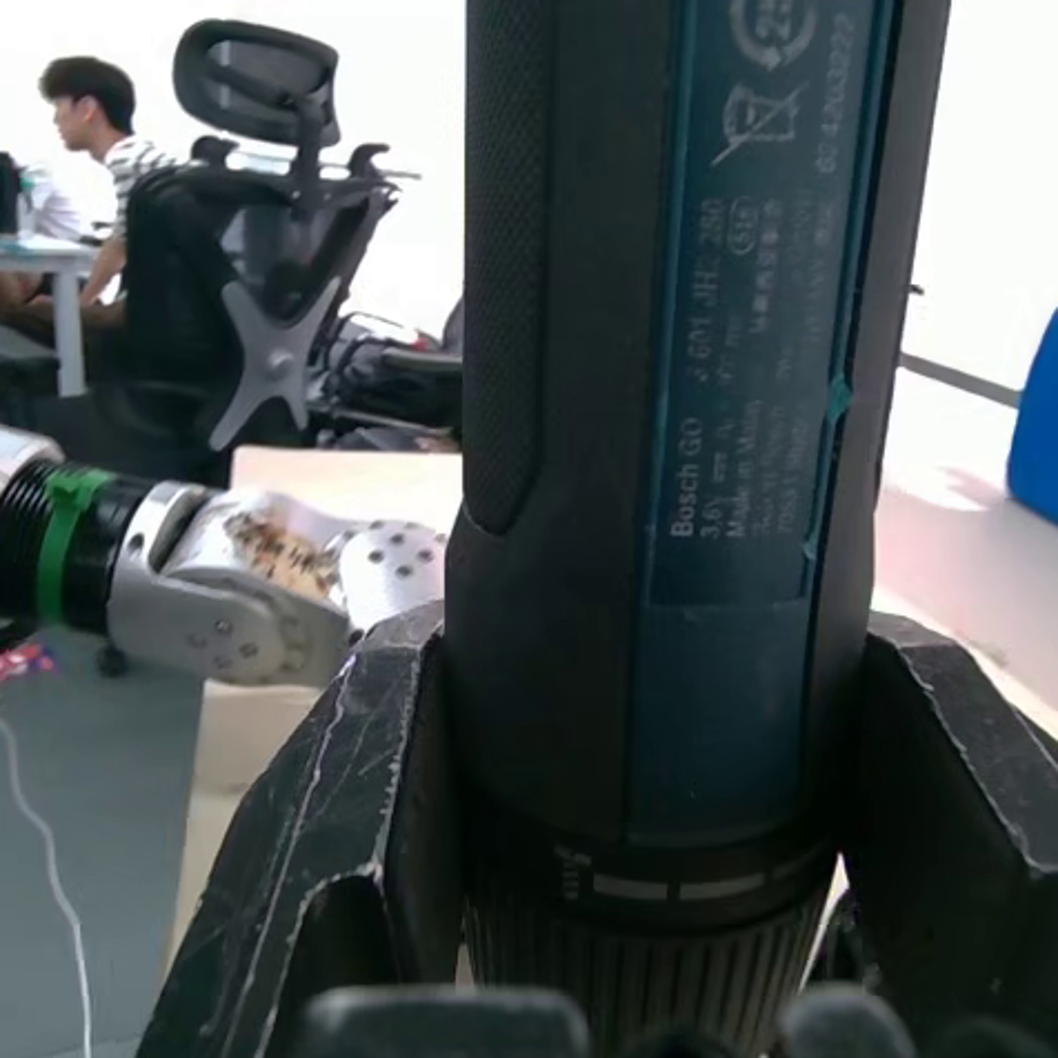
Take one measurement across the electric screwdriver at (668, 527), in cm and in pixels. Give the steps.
Actual span ≈ 3.3 cm
Opposite edges: (458, 519), (871, 535)
Apparent span = √((871 - 458)² + (535 - 519)²) = 413 px
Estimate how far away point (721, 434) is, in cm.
6.0
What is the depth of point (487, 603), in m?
0.07
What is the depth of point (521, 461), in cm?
6.3
